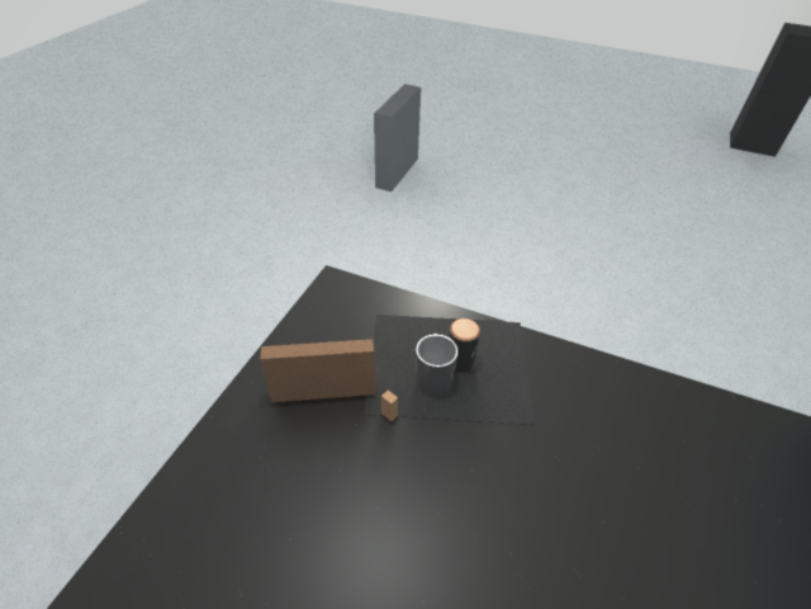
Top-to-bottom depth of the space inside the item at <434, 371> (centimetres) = 10.4
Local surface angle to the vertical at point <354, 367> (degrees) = 0
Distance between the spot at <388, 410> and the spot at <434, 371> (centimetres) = 12.8
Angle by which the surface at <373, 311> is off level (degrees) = 1
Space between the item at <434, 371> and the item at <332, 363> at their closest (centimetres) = 9.3
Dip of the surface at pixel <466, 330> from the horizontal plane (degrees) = 0
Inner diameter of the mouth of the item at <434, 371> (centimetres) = 8.3
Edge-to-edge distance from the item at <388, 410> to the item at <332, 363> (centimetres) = 4.6
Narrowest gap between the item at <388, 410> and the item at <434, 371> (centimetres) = 8.2
